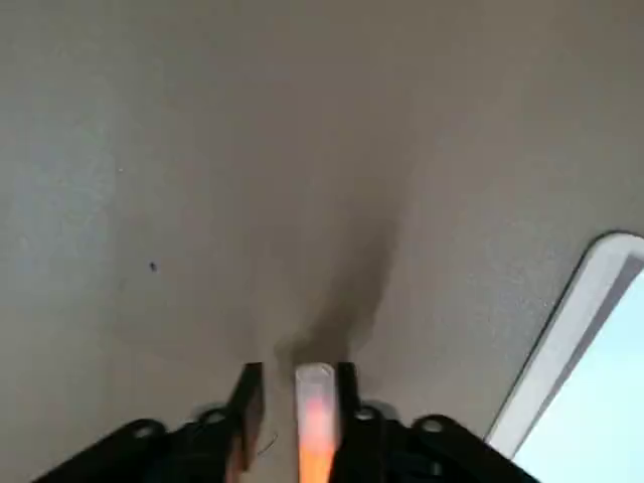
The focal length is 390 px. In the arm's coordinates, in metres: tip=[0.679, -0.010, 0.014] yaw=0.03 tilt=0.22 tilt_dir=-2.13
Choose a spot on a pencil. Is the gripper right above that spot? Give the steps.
Pencil: at (317, 424)
Spot straight below the gripper: (305, 366)
Offset right in the image ≈ 0.004 m
Offset up in the image ≈ -0.026 m
Image right, in the arm's axes = (cos(yaw), sin(yaw)) = (cos(0.03), sin(0.03)) = (1.000, 0.030)
Image up, in the arm's axes = (-sin(yaw), cos(yaw)) = (-0.030, 1.000)
Move = offset right × image right + offset up × image up = 0.004 × (1.000, 0.030) + (-0.026) × (-0.030, 1.000) = (0.005, -0.026) m
New position = tip + move = (0.679, -0.010) + (0.005, -0.026) = (0.684, -0.036) m
Length of the move = √(0.005² + (-0.026)²) = 0.026 m
Lined up (within 0.02 m)? 0.026 ≥ 0.02, so no
